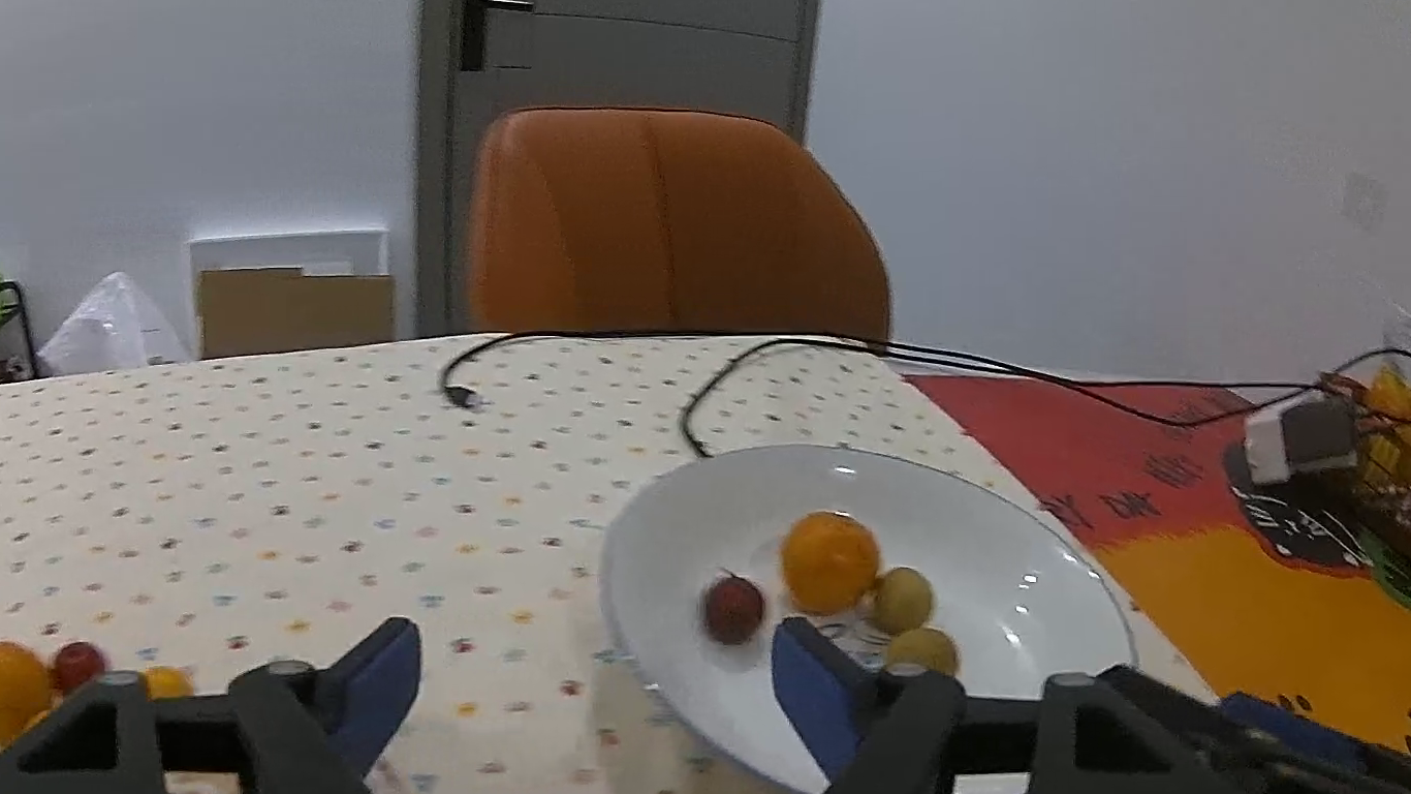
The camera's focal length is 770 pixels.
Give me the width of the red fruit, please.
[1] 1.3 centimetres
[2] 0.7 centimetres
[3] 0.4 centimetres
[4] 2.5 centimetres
[4]
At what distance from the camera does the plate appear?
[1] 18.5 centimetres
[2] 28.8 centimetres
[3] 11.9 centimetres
[2]
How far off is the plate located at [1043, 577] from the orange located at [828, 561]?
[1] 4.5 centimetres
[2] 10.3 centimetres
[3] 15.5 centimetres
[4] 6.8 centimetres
[2]
